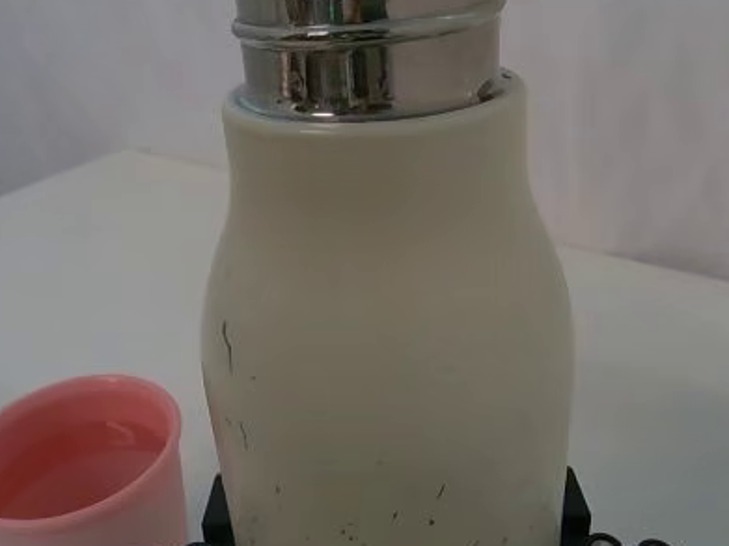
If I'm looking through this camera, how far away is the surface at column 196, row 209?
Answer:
23.6 inches.
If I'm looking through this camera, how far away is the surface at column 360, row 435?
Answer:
4.5 inches.
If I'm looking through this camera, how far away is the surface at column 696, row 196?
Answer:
17.1 inches.
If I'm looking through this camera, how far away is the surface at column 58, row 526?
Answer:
7.9 inches.
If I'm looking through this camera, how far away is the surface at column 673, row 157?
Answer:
17.0 inches.
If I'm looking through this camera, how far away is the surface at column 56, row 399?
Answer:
9.8 inches.
